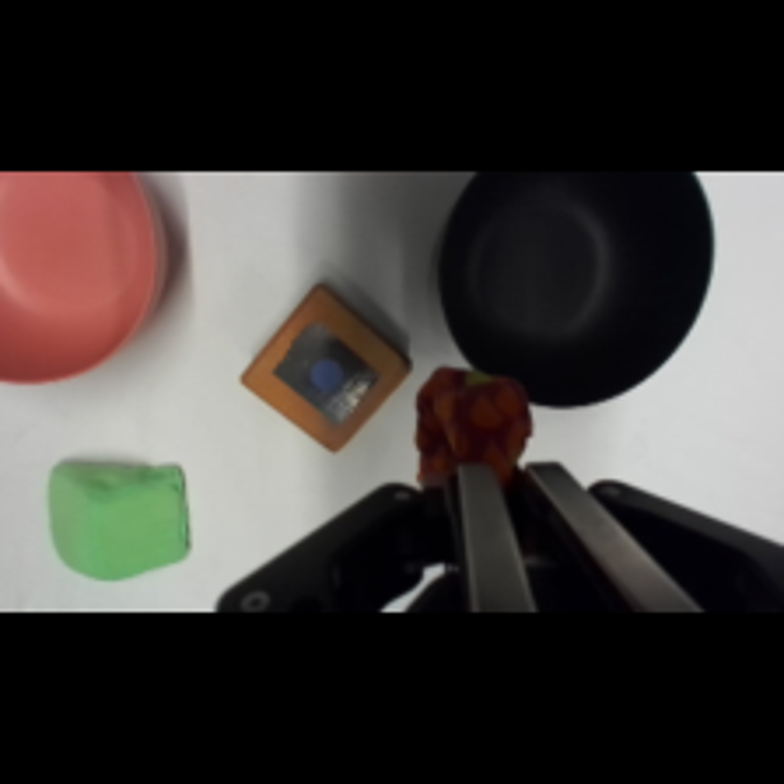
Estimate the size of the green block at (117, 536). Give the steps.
Physical span: about 9.0 cm
Edge pixels: (117, 463), (117, 579)
Apparent span = 579 - 463 = 116 px
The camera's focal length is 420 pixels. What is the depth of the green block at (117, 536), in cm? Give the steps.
Depth = focal length * physical span / apparent span = 420 * 9.0 / 116 = 32.6 cm
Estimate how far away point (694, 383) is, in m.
0.354
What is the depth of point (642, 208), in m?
0.286
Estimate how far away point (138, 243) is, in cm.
30.2
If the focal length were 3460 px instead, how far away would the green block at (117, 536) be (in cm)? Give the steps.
Depth = focal length * physical span / apparent span = 3460 * 9.0 / 116 = 268.4 cm
